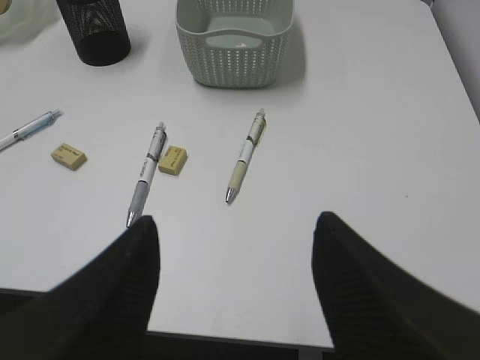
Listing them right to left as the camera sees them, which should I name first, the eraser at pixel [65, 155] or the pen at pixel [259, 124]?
The pen.
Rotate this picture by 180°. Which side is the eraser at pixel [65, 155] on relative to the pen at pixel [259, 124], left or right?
Right.
